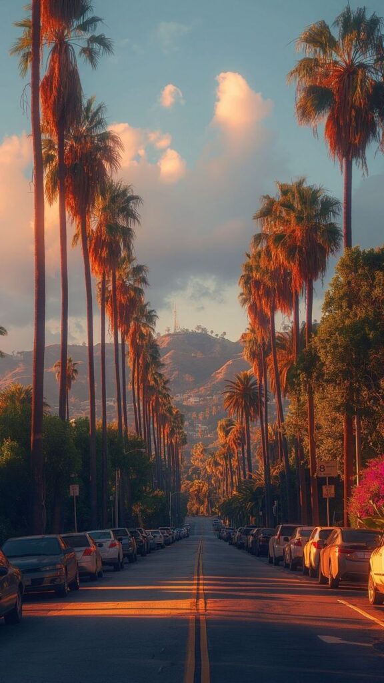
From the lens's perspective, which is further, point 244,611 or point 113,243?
point 113,243

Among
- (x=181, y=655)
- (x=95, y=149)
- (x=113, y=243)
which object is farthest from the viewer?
(x=113, y=243)

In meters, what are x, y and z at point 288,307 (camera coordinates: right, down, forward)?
(5.96, -2.12, 53.69)

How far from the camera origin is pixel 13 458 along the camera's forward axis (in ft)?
117

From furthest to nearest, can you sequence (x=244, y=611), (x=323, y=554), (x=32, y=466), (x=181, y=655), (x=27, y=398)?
(x=27, y=398), (x=32, y=466), (x=323, y=554), (x=244, y=611), (x=181, y=655)

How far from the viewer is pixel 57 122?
35.9m

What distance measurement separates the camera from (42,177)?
3250 centimetres

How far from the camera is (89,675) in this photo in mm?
10242

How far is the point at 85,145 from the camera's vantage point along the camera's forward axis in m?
41.1

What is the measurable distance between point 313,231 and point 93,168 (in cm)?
1153

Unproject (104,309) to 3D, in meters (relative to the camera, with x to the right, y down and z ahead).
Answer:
(-5.71, -2.06, 56.59)

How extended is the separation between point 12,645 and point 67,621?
277 cm

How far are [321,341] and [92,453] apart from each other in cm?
2049

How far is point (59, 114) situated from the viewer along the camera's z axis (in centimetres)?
3562

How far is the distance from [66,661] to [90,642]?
5.50ft

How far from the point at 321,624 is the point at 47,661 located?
5440mm

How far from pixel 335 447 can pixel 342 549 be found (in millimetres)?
20214

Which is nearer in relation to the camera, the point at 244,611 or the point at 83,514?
the point at 244,611

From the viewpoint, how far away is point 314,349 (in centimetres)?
3228

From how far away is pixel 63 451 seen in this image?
1475 inches

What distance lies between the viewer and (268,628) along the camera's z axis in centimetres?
1416

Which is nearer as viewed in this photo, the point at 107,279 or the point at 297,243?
the point at 297,243

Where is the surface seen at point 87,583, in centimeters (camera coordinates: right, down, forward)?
(-320, 738, 2644)
